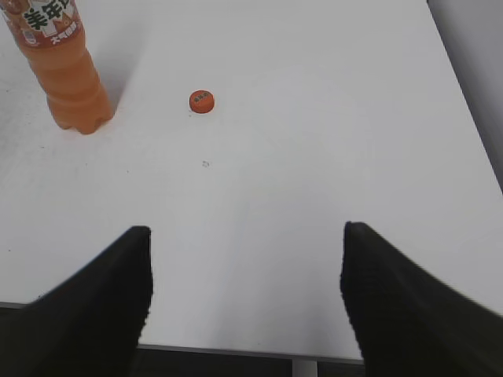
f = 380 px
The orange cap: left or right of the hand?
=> left
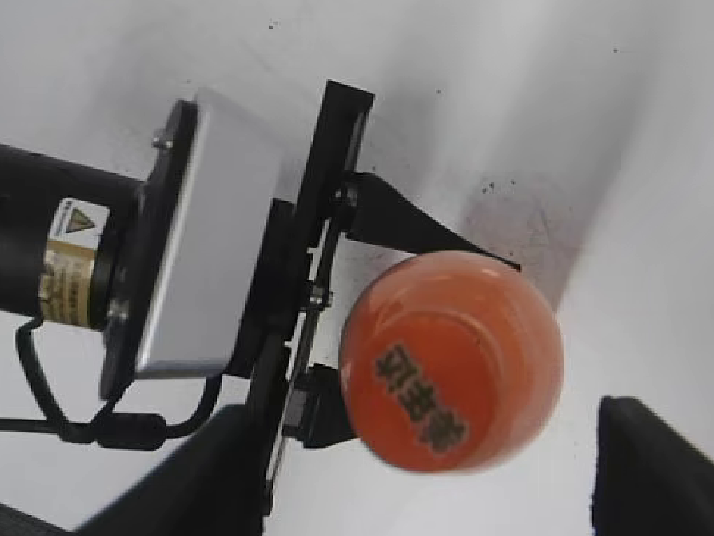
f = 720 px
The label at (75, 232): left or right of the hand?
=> left
